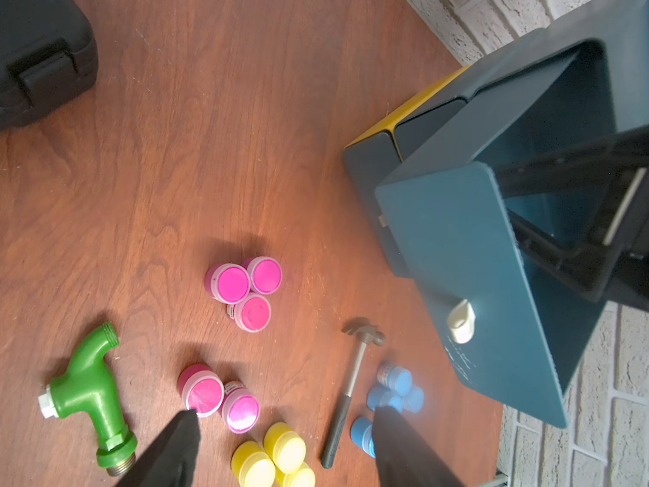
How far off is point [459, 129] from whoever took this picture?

About 19.4cm from the camera.

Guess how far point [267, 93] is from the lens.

That's 30.0cm.

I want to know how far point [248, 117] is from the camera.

Roughly 28.6cm from the viewpoint.

